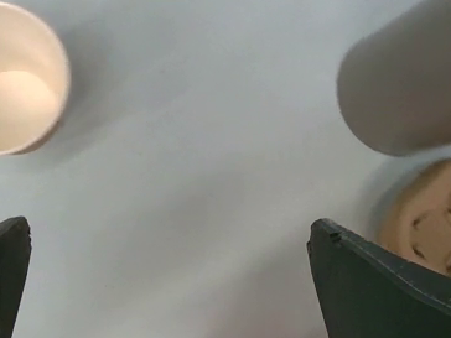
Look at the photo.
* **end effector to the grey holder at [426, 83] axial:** 148 millimetres.
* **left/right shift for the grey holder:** Right: 158 millimetres.
